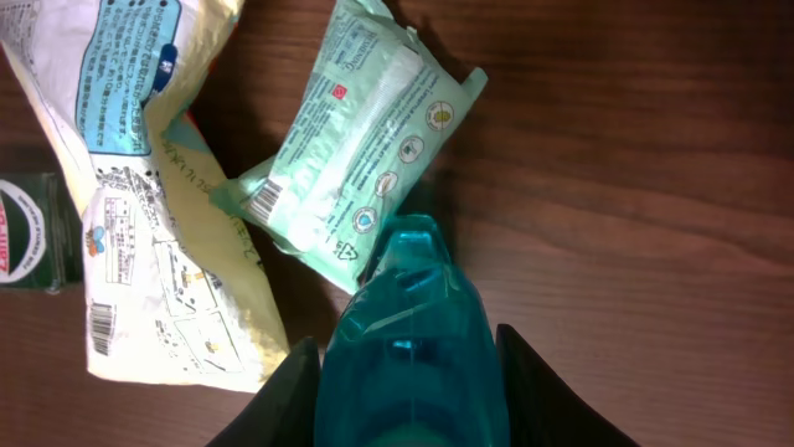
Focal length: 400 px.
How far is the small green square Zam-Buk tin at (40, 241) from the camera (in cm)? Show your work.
Real span ~ 6.0 cm
Endpoints: (40, 174), (40, 288)
Apparent span = 288 - 174 = 114 px
Distance from the camera = focal length * real span / apparent span = 400 * 6.0 / 114 = 21.1 cm
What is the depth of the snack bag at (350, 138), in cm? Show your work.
Real span ~ 11.4 cm
Endpoints: (280, 247), (417, 37)
Apparent span = sqrt((417 - 280)**2 + (247 - 37)**2) = 251 px
Distance from the camera = focal length * real span / apparent span = 400 * 11.4 / 251 = 18.2 cm
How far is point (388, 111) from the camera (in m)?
0.17
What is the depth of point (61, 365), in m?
0.24
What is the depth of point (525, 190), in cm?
19.2
